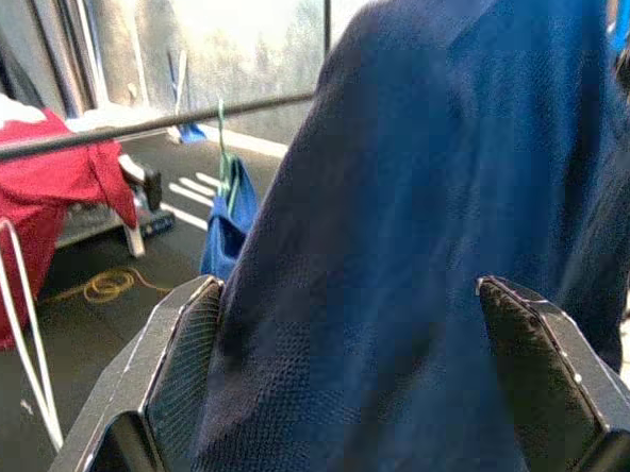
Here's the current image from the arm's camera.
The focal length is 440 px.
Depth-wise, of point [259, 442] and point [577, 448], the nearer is point [577, 448].
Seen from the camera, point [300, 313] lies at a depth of 9.9 cm.
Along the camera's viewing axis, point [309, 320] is 9.9 cm out.
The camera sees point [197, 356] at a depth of 8.2 cm.
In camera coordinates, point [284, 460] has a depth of 9.9 cm.
